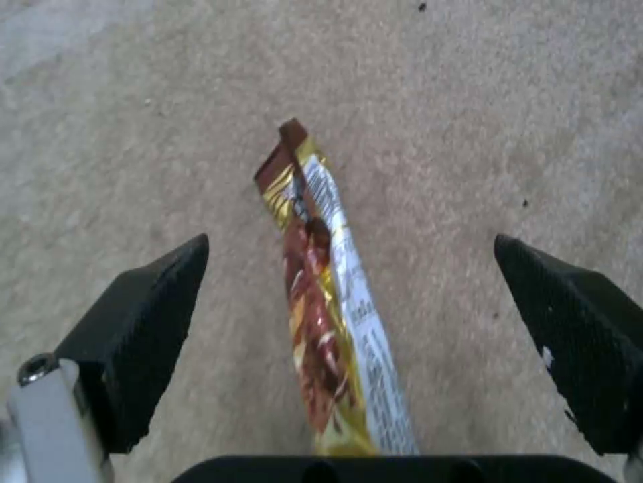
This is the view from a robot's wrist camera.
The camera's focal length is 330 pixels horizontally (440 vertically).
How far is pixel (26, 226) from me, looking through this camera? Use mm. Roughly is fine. 239
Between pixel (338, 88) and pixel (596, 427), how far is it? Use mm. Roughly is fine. 193
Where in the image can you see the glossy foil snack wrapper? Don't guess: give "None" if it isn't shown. (325, 294)
